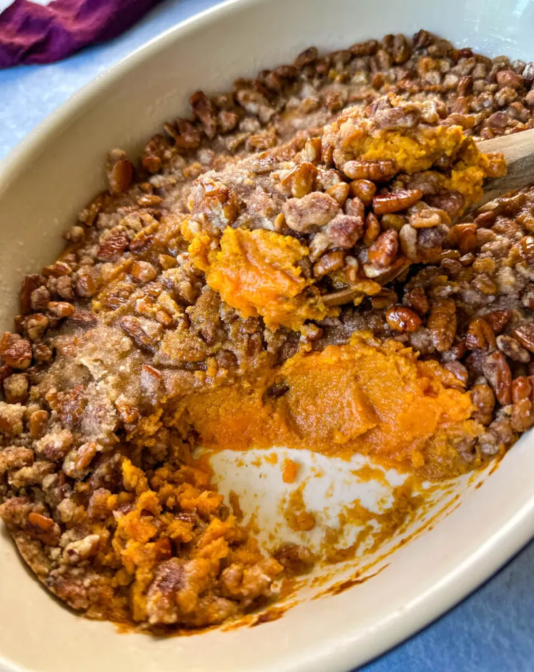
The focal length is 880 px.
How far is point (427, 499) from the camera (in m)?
0.332
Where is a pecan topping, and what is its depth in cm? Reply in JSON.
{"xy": [396, 200], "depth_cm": 31.1}
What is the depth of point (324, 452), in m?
0.351
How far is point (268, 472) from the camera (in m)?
0.352
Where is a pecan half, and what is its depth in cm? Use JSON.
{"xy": [369, 170], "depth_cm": 31.2}
